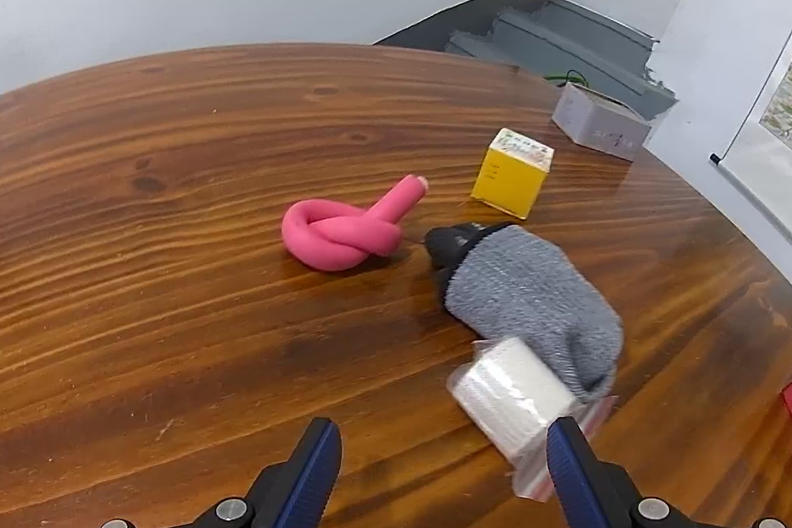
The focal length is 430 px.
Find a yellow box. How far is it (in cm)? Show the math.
Position in the image: (515, 170)
Edge pixels: (483, 160), (540, 185)
Apparent span = √((540 - 483)² + (185 - 160)²) = 62 px
True span ≈ 4.3 cm
Depth = focal length × true span / apparent span = 430 × 4.3 / 62 = 29.8 cm
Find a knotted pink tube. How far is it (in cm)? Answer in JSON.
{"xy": [330, 235], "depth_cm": 20.8}
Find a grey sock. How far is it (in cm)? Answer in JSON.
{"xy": [511, 282], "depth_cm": 19.1}
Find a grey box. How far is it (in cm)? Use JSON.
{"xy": [600, 122], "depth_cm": 45.5}
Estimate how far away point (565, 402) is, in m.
0.16
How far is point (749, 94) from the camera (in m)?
1.00
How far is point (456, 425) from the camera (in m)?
0.18
